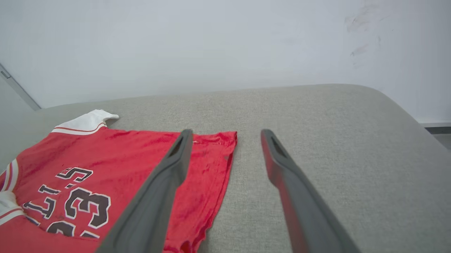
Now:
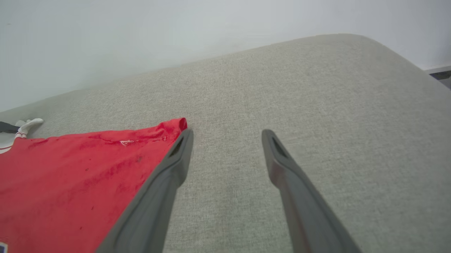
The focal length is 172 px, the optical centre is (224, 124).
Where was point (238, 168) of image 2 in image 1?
hidden
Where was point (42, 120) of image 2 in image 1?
[118, 116]
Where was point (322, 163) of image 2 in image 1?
[330, 176]
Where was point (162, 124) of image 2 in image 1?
[220, 133]
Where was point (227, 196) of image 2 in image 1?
[264, 186]
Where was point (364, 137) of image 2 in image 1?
[362, 163]
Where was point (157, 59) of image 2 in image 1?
[201, 82]
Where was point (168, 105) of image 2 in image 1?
[219, 121]
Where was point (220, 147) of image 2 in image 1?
[260, 155]
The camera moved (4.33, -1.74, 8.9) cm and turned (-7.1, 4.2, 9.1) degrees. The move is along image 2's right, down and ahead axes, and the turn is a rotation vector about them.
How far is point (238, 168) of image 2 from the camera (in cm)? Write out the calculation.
In image 1: hidden, so can't triangulate
Depth by eye ≈ 16.3 cm
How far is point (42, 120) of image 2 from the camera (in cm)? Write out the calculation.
In image 1: (118, 116)
Lens distortion: too large to triangulate
Depth by eye ≈ 30.5 cm
